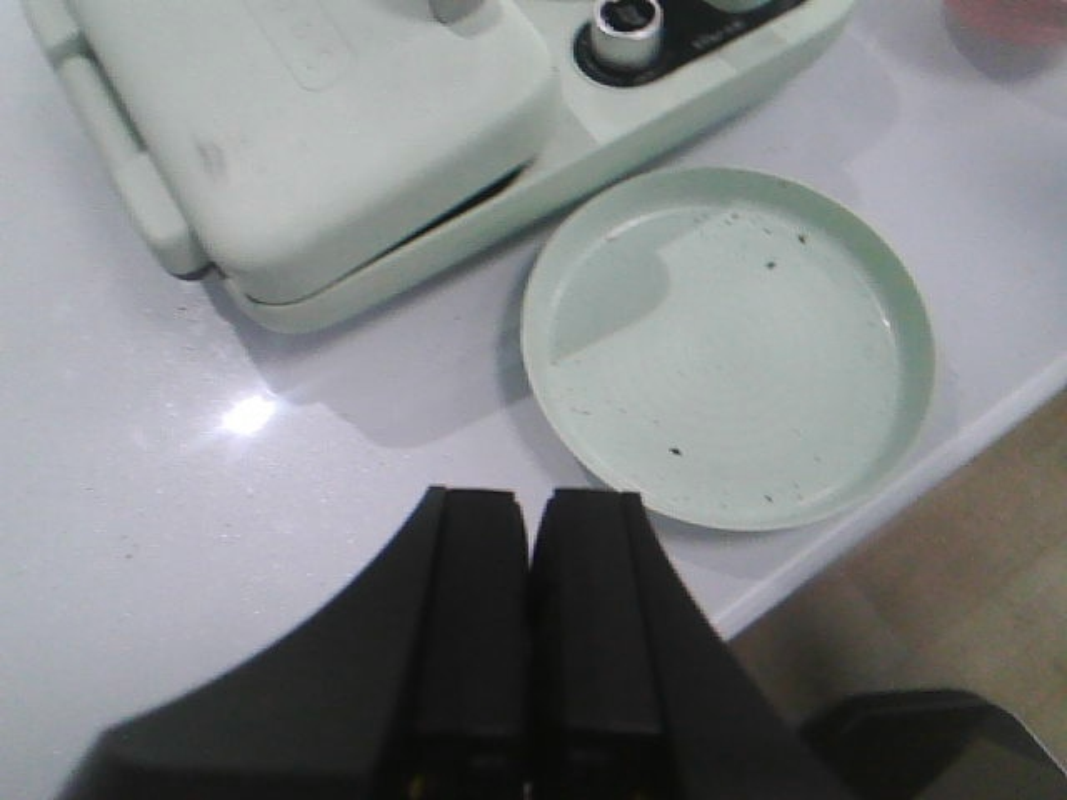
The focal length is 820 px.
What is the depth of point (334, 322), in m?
0.37
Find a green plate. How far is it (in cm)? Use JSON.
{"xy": [727, 340], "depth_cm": 38.8}
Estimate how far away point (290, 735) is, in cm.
6.4
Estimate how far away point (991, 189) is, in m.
0.43
